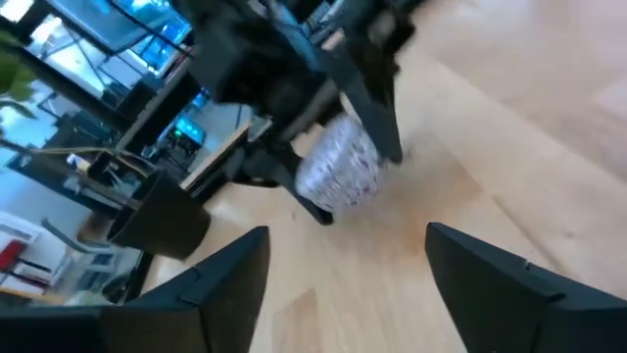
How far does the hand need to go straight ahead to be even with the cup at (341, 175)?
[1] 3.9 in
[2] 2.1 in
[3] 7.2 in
[1]
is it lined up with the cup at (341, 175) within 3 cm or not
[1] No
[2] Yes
[2]
